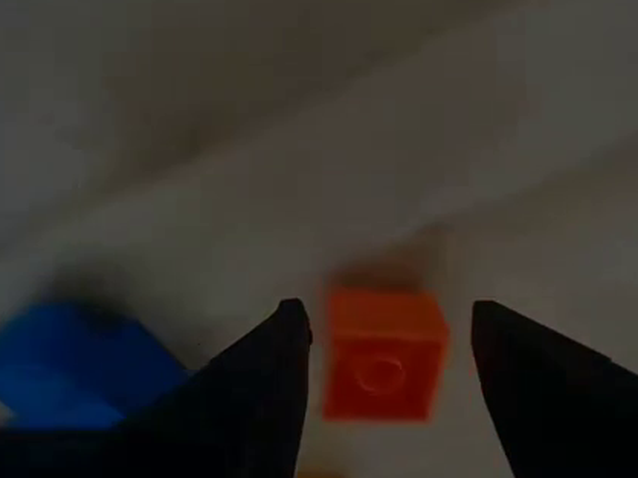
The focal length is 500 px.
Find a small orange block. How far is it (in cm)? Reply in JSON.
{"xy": [382, 355], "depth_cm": 12.6}
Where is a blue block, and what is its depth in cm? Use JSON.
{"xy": [72, 364], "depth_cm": 12.1}
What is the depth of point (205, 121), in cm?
12.0
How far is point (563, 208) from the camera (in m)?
0.14
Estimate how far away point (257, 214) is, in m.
0.13
